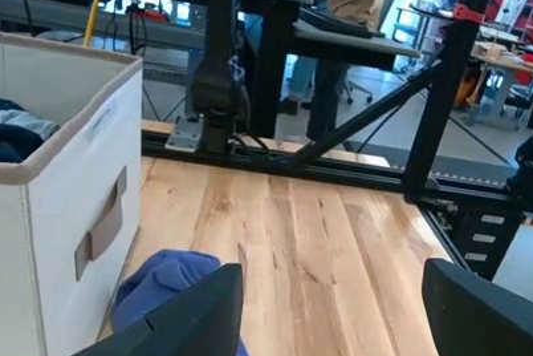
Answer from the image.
side shift to align with the small grey garment at column 33, row 122: 0.25 metres to the left
the small grey garment at column 33, row 122 axial distance ahead of gripper: 0.29 metres
